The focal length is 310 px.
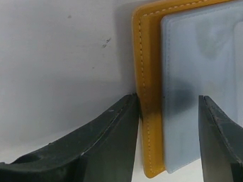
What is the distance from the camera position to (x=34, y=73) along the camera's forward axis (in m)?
0.13

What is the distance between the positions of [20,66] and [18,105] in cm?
1.8

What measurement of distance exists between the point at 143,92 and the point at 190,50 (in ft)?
0.10

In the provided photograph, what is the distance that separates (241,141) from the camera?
0.08m

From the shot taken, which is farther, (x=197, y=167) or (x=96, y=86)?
(x=197, y=167)

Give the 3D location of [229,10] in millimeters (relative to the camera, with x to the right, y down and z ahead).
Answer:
(49, -36, 131)

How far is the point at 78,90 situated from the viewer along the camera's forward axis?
0.14m

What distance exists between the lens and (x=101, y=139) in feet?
0.30

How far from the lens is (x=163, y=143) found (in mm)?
165

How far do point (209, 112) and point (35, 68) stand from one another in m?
0.07

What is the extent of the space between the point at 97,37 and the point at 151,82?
32mm

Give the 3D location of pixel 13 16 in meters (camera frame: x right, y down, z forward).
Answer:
(-0.038, -0.027, 0.116)

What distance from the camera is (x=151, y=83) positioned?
0.14m

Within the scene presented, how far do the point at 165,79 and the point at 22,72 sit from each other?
60 millimetres

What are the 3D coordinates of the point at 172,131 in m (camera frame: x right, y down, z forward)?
(0.027, 0.021, 0.159)

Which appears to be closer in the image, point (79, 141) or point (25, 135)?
point (79, 141)

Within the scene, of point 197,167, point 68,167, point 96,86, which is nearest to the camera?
point 68,167

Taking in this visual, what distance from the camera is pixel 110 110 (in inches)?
4.77

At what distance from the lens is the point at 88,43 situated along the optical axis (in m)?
0.13

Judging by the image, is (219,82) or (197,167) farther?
(197,167)

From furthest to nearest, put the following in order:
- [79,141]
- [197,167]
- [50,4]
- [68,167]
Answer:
[197,167], [50,4], [79,141], [68,167]

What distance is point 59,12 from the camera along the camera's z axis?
0.392ft

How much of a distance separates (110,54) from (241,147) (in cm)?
7.3
